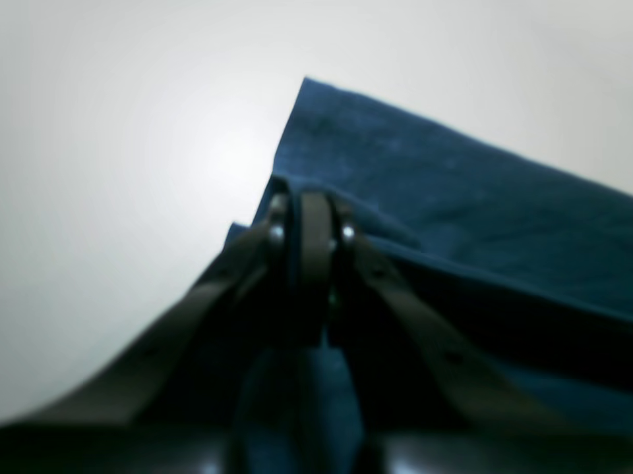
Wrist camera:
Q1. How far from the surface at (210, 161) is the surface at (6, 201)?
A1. 8.6 centimeters

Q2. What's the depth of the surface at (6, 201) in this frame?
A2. 14.4 centimeters

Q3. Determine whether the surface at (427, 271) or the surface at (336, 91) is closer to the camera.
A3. the surface at (427, 271)

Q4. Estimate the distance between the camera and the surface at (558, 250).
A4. 18.2 centimeters

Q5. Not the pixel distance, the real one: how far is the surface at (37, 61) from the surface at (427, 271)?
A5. 21.2 centimeters

